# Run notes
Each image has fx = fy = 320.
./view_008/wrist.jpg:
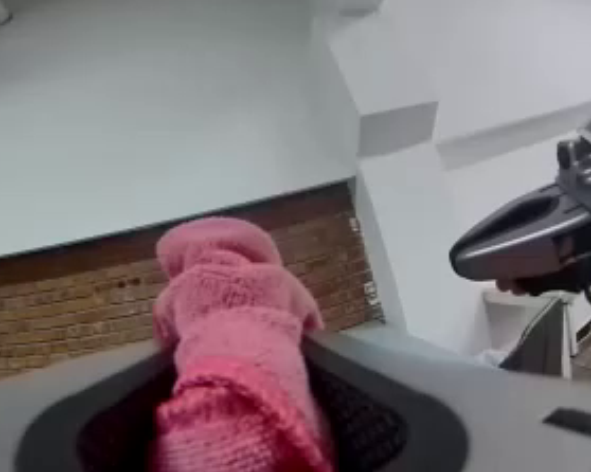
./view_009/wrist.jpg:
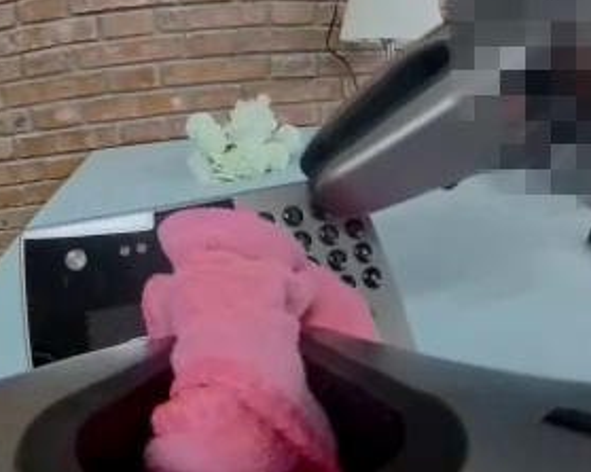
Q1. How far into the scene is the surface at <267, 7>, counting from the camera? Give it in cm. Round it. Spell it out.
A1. Fifty-seven centimetres.

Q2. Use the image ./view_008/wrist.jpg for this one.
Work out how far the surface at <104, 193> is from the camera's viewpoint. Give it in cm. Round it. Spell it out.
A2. One hundred fourteen centimetres.

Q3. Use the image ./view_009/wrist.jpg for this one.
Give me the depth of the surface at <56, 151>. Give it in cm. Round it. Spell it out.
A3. Fifty-five centimetres.

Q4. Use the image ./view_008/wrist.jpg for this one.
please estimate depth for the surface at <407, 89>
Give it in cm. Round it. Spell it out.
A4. One hundred twenty-five centimetres.

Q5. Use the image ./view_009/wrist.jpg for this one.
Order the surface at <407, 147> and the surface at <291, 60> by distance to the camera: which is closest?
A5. The surface at <407, 147>.

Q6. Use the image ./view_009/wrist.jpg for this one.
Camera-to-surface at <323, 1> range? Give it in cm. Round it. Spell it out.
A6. Sixty centimetres.

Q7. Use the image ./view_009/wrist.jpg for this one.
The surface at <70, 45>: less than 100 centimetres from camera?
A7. Yes.

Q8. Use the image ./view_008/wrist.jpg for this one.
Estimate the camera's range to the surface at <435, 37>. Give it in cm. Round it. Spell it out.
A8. One hundred fifty-seven centimetres.

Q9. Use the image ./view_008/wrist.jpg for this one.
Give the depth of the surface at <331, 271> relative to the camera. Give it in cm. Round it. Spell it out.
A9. One hundred forty-nine centimetres.

